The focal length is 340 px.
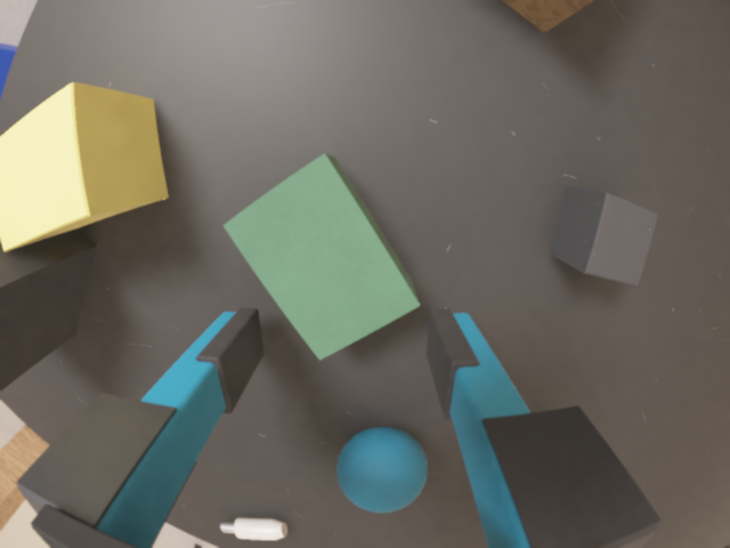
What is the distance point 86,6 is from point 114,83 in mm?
57

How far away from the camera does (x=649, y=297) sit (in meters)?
0.130

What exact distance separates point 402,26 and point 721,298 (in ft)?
0.763

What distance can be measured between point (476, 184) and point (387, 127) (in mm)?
38

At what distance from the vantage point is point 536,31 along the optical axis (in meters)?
0.098

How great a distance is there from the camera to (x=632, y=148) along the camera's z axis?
110mm

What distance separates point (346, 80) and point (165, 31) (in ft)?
0.265

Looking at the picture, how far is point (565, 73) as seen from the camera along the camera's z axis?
0.337 ft

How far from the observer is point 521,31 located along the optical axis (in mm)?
99

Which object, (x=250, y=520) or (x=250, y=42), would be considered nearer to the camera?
(x=250, y=42)

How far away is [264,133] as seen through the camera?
113 mm

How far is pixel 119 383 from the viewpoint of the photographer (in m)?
0.149

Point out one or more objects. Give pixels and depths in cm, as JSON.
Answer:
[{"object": "plug", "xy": [256, 529], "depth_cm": 16.7}, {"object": "cube", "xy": [602, 235], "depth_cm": 9.4}, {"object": "block", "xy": [323, 257], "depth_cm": 10.0}, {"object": "ball", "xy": [382, 469], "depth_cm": 11.7}]

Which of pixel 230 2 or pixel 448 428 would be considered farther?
pixel 448 428

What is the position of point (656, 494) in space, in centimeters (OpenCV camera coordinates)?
(26.9, 20.4, 18.8)

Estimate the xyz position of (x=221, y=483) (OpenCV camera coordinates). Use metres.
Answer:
(-0.087, 0.127, 0.169)

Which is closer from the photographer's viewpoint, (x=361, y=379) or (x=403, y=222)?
(x=403, y=222)

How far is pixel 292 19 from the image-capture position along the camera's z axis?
10.0 cm
